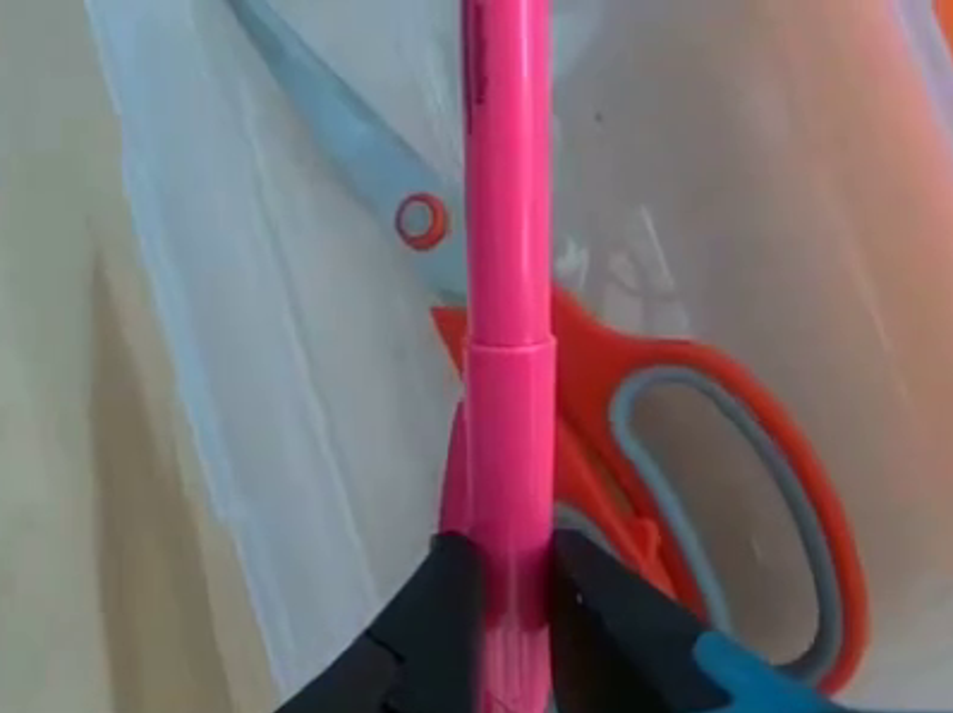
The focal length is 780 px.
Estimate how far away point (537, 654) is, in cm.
10.2
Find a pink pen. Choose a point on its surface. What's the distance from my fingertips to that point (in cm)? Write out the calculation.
Where the fingertips would meet: at (520, 567), depth ~ 10.9 cm
Pink pen: at (506, 218), depth ~ 8.8 cm
Ahead = object depth - fingertip depth = 8.8 - 10.9 = -2.1 cm
Right of the fingertips ~ -0.4 cm
Down from the fingertips ~ -4.3 cm
Straight-line distance = sqrt(ahead**2 + right**2 + down**2) = sqrt((-2.1)**2 + (-0.4)**2 + (-4.3)**2) = 4.8 cm
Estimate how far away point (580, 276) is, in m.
0.158
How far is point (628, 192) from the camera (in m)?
0.157
